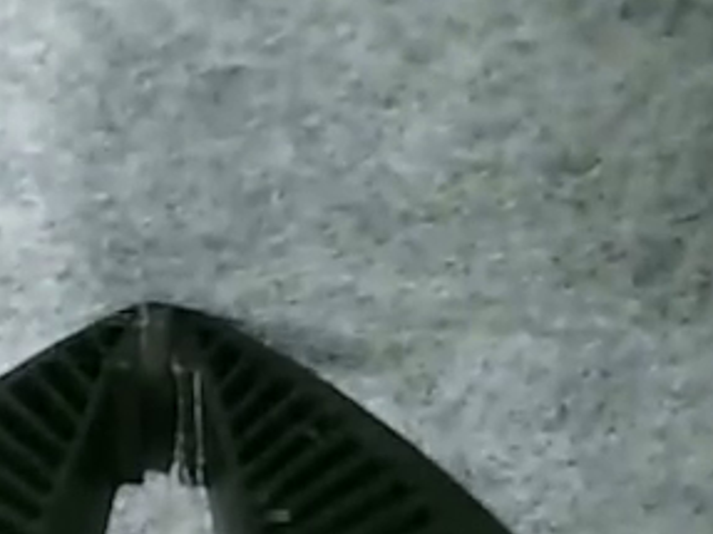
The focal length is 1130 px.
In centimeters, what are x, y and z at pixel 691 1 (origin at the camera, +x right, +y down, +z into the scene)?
(2.9, -2.3, 10.0)

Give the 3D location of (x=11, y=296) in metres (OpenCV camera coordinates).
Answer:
(-0.035, 0.003, 0.112)

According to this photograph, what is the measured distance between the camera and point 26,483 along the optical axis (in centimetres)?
9.5

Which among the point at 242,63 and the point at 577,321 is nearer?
the point at 242,63

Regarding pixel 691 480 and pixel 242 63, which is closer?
pixel 242 63

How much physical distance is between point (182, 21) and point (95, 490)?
0.043m

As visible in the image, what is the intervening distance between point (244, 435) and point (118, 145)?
2.9cm

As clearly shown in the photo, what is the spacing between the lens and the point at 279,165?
10.6cm

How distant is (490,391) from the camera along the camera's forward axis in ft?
0.406

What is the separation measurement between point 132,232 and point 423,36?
0.111 ft

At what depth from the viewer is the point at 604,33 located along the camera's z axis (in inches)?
3.97

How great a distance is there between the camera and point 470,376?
122 millimetres

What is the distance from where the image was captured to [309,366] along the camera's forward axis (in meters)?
0.120

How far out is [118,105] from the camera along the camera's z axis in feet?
0.329

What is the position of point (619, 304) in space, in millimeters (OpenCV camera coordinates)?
(26, 3, 118)

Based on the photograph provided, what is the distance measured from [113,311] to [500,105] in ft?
0.142

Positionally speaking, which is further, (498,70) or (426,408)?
(426,408)

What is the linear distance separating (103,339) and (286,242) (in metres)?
0.021

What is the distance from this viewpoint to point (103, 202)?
10.6 centimetres

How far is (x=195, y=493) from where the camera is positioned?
128 mm

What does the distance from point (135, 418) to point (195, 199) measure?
0.022 meters
